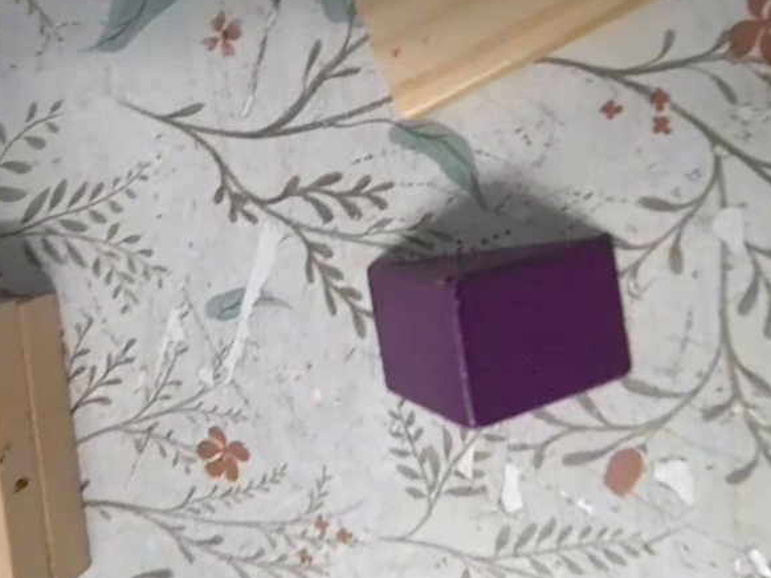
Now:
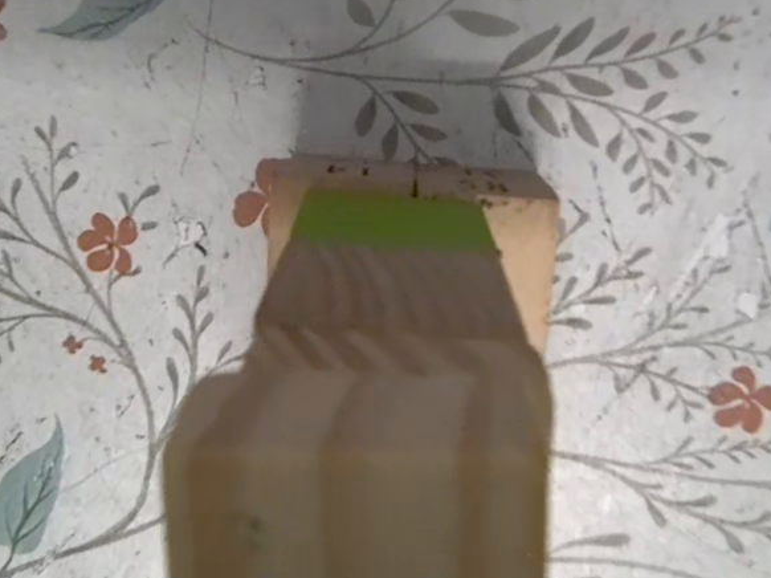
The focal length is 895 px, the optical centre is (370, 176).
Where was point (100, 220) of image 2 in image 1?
out of view
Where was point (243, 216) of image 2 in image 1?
out of view
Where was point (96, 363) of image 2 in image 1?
out of view
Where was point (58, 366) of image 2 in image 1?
out of view
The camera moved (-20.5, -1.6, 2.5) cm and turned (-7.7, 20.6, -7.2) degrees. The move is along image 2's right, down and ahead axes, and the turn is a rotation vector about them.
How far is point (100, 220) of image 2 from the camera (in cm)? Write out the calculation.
Match in image 1: out of view, so can't triangulate
Depth ≈ 18.5 cm
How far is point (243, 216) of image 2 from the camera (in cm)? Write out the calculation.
Match in image 1: out of view, so can't triangulate
Depth ≈ 18.4 cm
